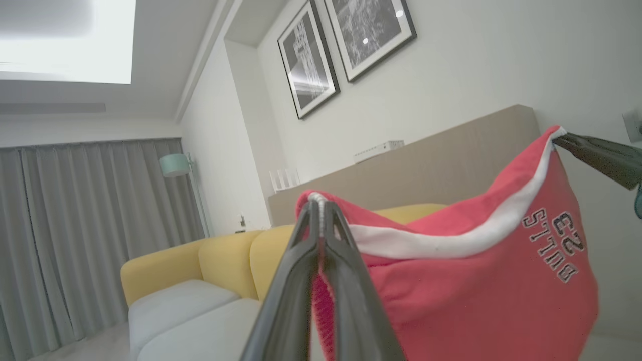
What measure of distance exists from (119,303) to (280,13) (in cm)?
331.8

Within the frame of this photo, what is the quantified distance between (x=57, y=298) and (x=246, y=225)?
215.1cm

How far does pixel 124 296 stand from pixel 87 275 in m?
0.43

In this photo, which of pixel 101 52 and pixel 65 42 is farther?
pixel 101 52

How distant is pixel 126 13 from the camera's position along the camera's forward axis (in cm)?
167.8

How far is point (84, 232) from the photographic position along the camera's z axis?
256.3cm

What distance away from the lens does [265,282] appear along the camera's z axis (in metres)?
1.30

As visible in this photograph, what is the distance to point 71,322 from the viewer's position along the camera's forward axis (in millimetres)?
2343

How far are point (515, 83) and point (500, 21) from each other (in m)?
0.23

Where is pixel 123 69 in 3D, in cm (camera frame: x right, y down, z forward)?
(-184.4, -113.7, 219.8)

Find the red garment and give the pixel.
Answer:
(451, 301)

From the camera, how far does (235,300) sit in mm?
1315

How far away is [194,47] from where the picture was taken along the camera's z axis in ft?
7.12

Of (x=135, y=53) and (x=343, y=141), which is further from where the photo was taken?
(x=135, y=53)

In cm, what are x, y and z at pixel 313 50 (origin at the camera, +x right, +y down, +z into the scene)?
(-4.8, -87.2, 150.1)

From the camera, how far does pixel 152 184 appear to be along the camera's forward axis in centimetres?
308.9

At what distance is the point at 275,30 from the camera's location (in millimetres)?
1813

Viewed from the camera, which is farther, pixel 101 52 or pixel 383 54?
pixel 101 52
